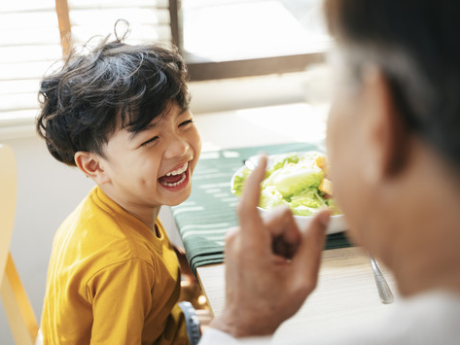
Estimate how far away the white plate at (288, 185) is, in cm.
101.0
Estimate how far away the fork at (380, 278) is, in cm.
85.1
